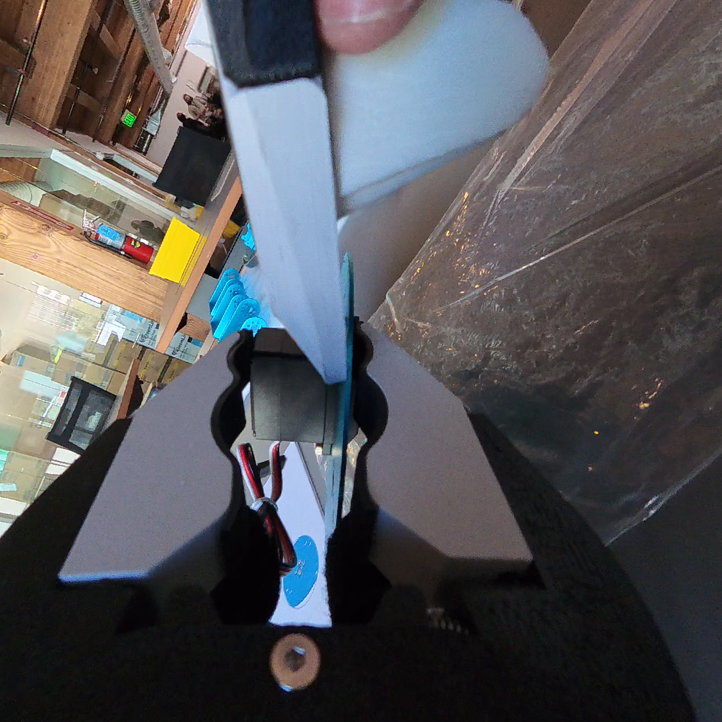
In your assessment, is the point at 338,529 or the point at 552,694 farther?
the point at 338,529

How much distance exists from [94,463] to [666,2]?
0.250 meters

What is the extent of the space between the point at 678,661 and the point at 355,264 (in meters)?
0.264

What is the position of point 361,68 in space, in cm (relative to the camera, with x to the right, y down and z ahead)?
(-0.1, -5.0, 7.4)

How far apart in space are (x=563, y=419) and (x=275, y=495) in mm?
108

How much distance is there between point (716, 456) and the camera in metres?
0.112

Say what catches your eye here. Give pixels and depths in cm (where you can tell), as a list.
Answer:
- small black servo motor (282, 393): 14.2 cm
- thin blue disc (346, 302)

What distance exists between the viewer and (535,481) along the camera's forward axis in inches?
3.27

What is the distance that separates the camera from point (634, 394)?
0.131 m

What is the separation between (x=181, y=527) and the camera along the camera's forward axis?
0.065m

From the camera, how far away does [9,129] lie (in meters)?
4.392

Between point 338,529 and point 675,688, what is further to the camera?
point 338,529

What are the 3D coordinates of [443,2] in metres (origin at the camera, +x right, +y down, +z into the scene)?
(0.013, -0.060, 0.074)

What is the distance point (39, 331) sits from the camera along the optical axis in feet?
12.611

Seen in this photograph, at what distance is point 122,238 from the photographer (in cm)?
232.2

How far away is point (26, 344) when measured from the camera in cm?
382.7

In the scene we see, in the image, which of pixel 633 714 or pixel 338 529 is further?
pixel 338 529

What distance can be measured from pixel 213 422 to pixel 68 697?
5.2cm
